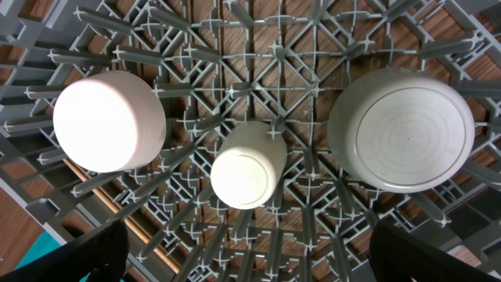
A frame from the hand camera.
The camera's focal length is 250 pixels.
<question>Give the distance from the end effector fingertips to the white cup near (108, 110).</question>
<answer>0.220 m.</answer>
